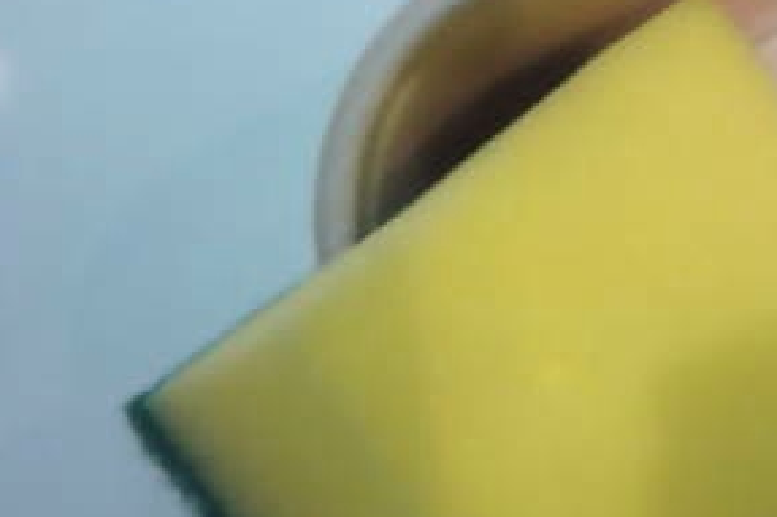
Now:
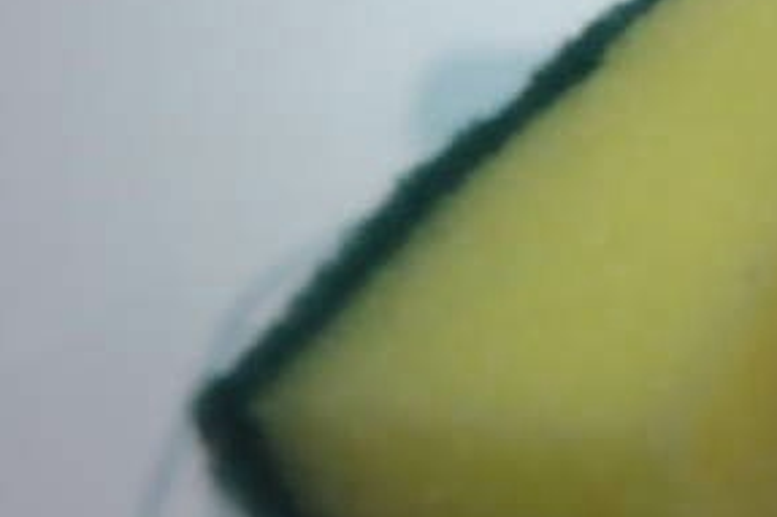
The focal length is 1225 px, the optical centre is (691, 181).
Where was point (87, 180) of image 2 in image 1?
out of view
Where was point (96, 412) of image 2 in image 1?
out of view
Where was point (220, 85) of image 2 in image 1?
out of view
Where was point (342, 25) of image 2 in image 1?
out of view
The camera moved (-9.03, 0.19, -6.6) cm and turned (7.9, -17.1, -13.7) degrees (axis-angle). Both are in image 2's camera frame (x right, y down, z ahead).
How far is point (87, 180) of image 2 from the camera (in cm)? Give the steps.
Match in image 1: out of view, so can't triangulate
Depth ≈ 32.0 cm
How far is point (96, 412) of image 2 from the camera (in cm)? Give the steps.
Match in image 1: out of view, so can't triangulate
Depth ≈ 31.5 cm
